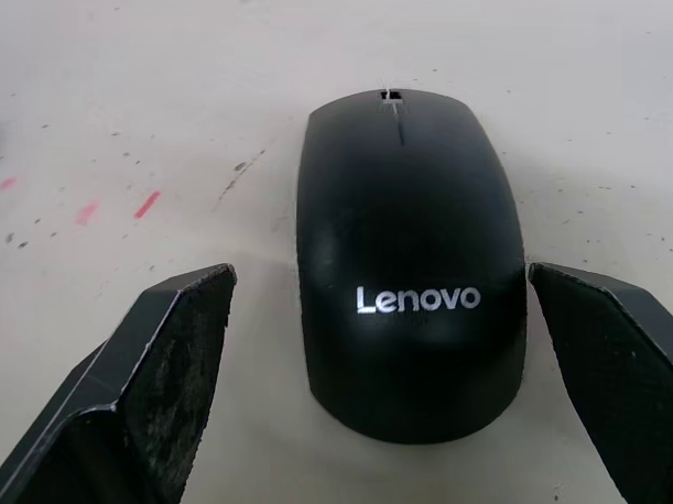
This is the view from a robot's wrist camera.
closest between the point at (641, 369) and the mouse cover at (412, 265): The point at (641, 369).
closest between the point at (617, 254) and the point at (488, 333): The point at (488, 333).
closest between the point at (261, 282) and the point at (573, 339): The point at (573, 339).
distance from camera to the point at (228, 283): 10.4 cm.
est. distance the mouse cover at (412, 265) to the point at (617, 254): 6.9 cm.
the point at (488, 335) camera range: 9.2 cm.
